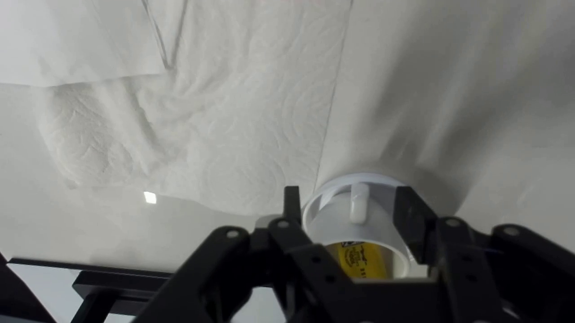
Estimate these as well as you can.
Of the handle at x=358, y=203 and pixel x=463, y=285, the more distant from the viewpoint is the handle at x=358, y=203.
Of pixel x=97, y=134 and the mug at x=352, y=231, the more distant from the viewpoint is pixel x=97, y=134.
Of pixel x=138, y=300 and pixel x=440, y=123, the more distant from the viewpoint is pixel x=138, y=300.
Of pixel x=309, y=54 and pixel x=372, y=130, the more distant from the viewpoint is pixel x=372, y=130.
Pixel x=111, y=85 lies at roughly 0.18 m from the camera.
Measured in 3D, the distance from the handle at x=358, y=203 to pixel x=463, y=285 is 0.10 m.
